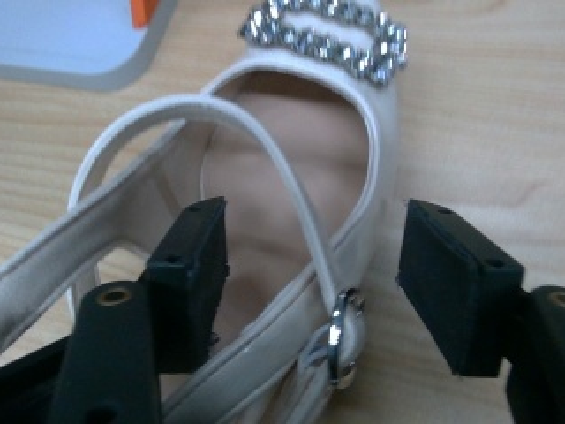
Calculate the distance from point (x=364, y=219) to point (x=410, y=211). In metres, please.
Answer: 0.013
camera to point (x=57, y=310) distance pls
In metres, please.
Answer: 0.143
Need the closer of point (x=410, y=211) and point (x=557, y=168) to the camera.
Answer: point (x=410, y=211)
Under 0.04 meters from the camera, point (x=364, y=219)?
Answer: Nope.
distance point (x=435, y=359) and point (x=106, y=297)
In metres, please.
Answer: 0.111
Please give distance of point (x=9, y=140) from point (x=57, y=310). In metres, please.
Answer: 0.093
